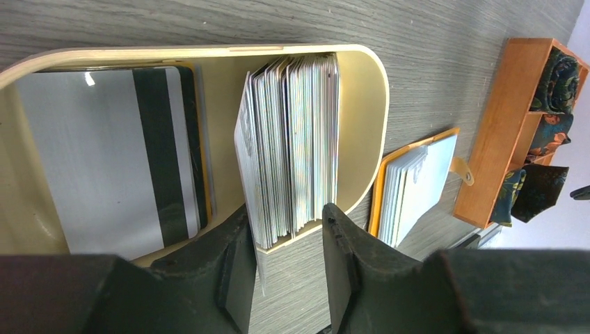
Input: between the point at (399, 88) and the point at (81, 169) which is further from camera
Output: The point at (399, 88).
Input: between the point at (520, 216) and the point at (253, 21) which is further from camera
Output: The point at (520, 216).
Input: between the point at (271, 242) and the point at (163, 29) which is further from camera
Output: The point at (271, 242).
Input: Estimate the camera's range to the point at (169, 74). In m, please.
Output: 0.126m.
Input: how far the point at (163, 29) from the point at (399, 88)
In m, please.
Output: 0.201m.
